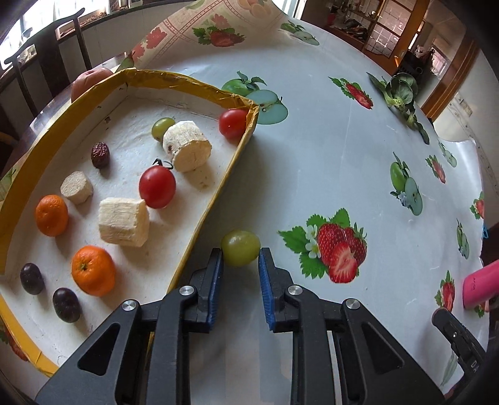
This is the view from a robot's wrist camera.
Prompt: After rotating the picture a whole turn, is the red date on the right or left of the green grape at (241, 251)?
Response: left

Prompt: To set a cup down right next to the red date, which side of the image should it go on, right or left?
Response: left

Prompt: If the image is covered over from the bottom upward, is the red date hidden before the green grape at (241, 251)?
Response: no

